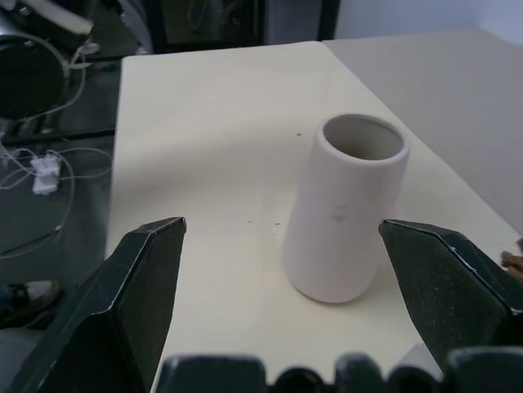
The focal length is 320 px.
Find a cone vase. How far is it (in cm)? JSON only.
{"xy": [343, 208], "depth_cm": 20.3}
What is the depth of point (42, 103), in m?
0.246
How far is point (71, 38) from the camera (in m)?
0.247
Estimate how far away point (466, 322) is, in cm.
6.6
